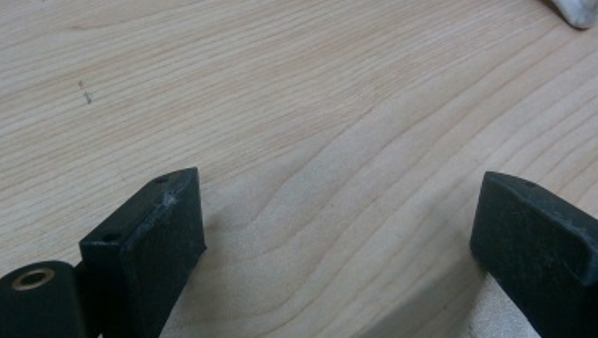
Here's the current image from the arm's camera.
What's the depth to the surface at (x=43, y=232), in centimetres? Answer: 10.3 cm
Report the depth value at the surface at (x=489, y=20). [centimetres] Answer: 14.5 cm
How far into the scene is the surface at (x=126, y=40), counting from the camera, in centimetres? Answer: 14.1 cm
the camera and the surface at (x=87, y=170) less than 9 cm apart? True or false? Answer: False
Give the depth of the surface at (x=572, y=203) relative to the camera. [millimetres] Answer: 106 mm
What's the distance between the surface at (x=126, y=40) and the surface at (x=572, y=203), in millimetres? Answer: 167 mm
